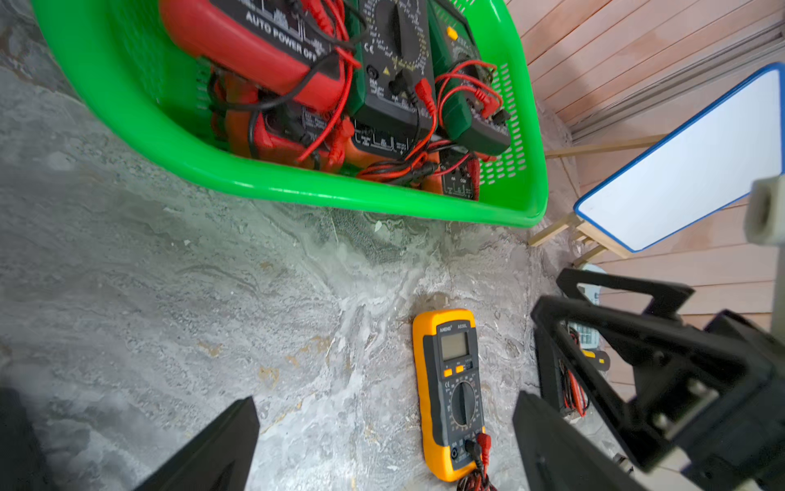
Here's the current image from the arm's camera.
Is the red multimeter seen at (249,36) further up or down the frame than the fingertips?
The red multimeter seen at (249,36) is further up in the frame.
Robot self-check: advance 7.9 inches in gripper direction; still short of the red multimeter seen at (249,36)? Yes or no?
No.
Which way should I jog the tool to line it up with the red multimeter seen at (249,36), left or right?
Left for the red multimeter seen at (249,36).
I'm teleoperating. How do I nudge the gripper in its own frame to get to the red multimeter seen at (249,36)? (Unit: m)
In gripper coordinates, the offset from the fingertips to the red multimeter seen at (249,36) is 0.058 meters left, 0.112 meters up and 0.082 meters forward.
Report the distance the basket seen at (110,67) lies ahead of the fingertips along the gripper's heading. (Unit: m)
0.051 meters forward.
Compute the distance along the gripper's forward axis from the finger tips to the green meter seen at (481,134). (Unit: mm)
Still 196 millimeters.
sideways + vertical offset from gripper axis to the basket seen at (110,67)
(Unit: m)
The sideways and vertical offset from the gripper's axis to the basket seen at (110,67) is 0.096 meters left and 0.098 meters up.
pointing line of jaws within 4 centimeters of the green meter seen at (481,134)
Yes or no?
No.
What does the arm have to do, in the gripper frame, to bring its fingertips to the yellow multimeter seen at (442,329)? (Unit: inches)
The hand-frame displacement from the fingertips to the yellow multimeter seen at (442,329) is 2.2 inches right, 3.7 inches down and 5.5 inches forward.
